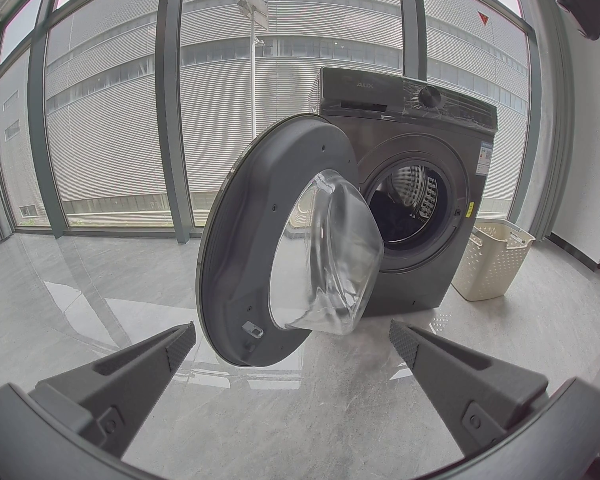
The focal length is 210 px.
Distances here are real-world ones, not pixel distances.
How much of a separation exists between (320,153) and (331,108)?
261 millimetres

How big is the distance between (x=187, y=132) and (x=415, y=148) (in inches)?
49.76

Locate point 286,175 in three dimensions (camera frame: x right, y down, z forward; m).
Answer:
(-0.015, -0.070, 0.217)

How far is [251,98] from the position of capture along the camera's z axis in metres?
1.02

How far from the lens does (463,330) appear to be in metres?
0.71

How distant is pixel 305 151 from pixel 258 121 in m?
1.07

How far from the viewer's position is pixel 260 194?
0.20m

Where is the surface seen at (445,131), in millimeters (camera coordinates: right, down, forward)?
(412, -294, 456)

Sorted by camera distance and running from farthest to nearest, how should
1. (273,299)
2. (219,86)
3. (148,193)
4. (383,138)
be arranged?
(148,193), (219,86), (383,138), (273,299)

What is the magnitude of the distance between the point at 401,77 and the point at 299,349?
0.88 m

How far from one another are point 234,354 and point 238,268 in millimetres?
128

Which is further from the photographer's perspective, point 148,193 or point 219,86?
point 148,193

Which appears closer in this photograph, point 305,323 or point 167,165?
point 305,323

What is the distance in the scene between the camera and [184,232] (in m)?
1.26

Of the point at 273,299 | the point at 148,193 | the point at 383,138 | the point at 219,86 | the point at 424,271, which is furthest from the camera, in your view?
the point at 148,193

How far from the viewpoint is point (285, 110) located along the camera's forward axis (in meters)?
1.07

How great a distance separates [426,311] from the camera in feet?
2.68

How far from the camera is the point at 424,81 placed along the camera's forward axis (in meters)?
0.40

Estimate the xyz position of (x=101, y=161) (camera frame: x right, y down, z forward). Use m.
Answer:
(-1.497, -0.569, 1.072)

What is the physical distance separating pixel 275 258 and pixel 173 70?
135.2cm

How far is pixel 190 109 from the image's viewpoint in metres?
1.01

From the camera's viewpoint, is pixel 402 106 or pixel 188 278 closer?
pixel 402 106

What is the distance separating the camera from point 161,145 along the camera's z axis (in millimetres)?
958
